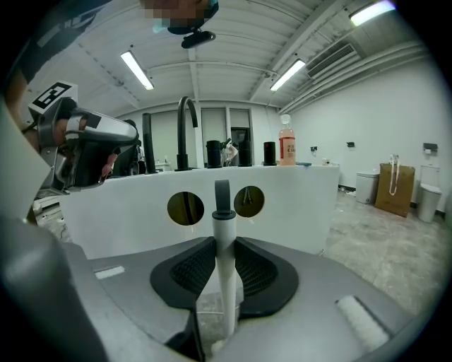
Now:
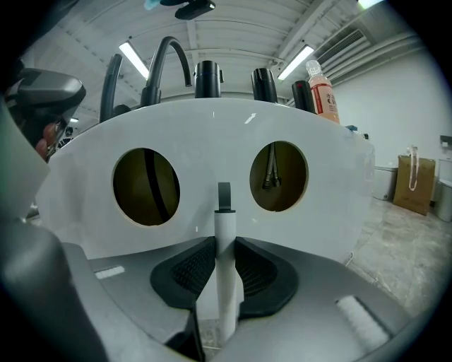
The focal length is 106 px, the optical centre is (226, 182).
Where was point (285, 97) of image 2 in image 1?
[277, 105]
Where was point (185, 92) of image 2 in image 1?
hidden
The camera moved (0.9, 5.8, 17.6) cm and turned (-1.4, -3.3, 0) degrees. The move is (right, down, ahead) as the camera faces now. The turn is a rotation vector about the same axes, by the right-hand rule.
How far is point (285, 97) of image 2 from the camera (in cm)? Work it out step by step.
Same point in image 1: (277, 105)
Lens distortion: too large to triangulate
Depth by eye ≈ 256.8 cm
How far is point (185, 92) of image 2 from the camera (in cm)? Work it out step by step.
Same point in image 1: hidden, so can't triangulate
Depth by eye ≈ 230.1 cm
